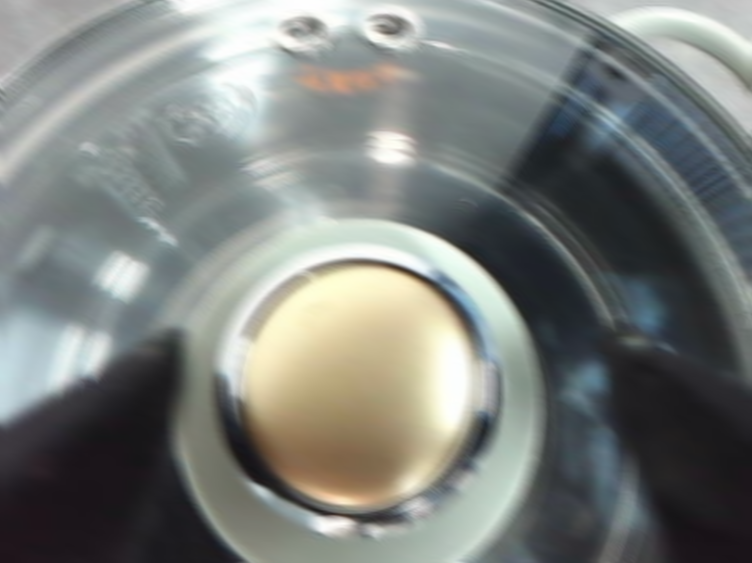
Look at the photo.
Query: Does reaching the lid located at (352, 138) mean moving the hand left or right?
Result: left
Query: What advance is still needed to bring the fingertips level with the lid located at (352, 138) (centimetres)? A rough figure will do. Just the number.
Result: 10
